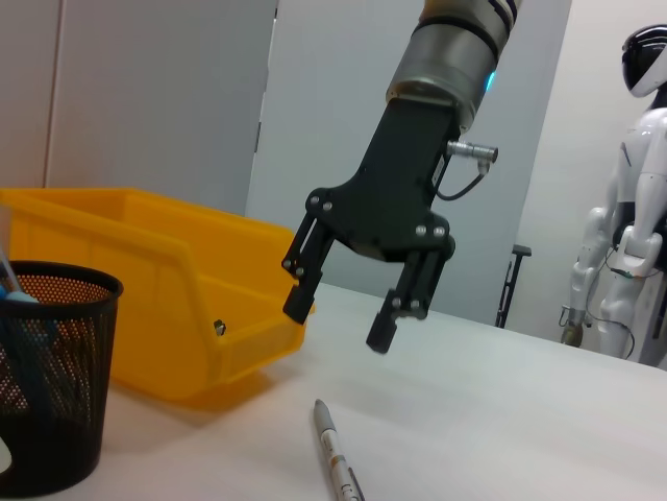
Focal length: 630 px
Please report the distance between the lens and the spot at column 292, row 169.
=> Around 91.0 cm.
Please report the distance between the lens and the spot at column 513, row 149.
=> Around 89.3 cm.
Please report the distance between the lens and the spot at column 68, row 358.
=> Around 33.6 cm.
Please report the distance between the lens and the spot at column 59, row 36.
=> Around 52.7 cm.
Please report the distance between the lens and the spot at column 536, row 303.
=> Around 258.9 cm.
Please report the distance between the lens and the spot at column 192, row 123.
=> Around 74.2 cm.
